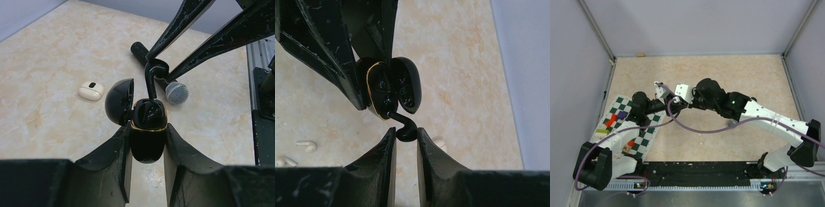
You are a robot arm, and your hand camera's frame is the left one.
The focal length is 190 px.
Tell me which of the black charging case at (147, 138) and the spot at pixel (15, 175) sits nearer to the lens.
The spot at pixel (15, 175)
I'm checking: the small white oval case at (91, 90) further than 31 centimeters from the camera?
Yes
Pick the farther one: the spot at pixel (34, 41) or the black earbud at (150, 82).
The spot at pixel (34, 41)
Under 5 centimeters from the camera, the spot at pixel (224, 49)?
No
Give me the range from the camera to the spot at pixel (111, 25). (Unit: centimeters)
Roughly 65.6 centimeters
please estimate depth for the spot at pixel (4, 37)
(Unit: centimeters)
Roughly 57.3 centimeters
